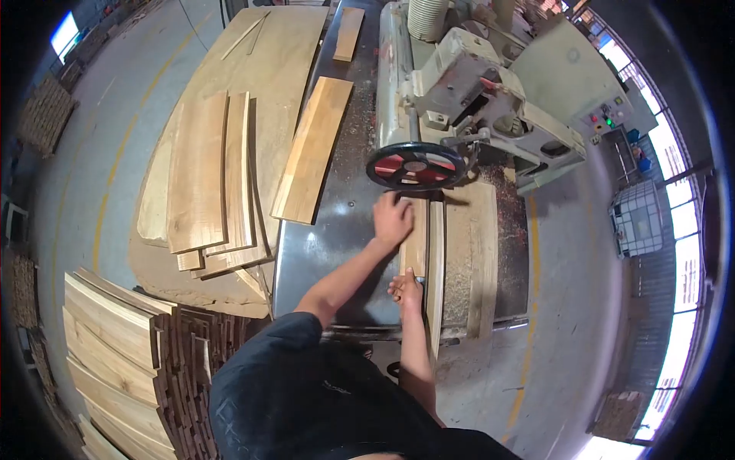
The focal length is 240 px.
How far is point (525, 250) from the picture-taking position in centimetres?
76.4

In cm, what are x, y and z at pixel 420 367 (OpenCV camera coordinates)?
(12.7, 29.9, 44.2)

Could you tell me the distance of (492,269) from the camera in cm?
68.8

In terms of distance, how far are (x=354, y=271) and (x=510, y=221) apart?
2.176 ft

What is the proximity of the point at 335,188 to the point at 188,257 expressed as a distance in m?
0.458

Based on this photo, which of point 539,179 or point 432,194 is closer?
point 432,194

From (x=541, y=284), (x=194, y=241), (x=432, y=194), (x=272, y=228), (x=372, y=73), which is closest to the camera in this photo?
(x=194, y=241)

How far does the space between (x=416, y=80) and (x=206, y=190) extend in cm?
61.9

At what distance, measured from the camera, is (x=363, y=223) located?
26.15 inches

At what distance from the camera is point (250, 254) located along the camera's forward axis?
0.569 metres

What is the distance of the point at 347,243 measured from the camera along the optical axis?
0.641 meters

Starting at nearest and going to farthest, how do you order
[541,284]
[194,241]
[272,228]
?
[194,241] < [272,228] < [541,284]

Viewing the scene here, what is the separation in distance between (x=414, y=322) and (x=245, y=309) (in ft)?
1.516

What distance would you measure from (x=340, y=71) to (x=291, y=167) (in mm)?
447

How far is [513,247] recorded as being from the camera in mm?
752

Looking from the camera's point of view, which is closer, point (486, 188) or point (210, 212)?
point (210, 212)

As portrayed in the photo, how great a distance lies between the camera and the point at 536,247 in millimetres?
1924

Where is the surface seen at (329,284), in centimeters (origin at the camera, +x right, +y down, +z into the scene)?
(-6.4, 10.2, 43.8)

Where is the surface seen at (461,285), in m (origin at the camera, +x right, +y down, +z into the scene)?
(0.308, 0.171, 0.679)

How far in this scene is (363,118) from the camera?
0.718 metres

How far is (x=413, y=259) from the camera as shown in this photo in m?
0.637

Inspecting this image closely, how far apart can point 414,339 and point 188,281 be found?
646mm

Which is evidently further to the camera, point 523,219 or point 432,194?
point 523,219
